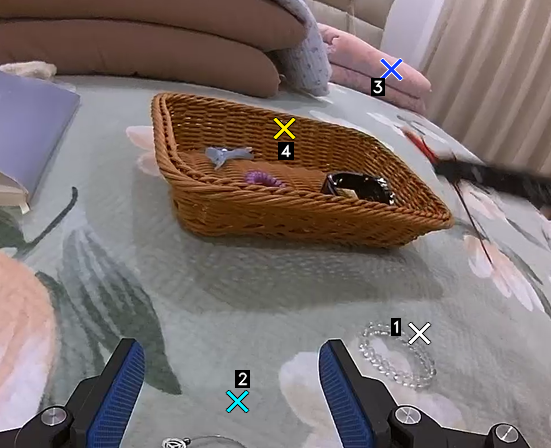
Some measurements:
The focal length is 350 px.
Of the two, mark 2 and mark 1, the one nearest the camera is mark 2.
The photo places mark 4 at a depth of 411 millimetres.
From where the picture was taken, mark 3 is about 1429 millimetres away.
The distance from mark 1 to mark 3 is 1454 millimetres.
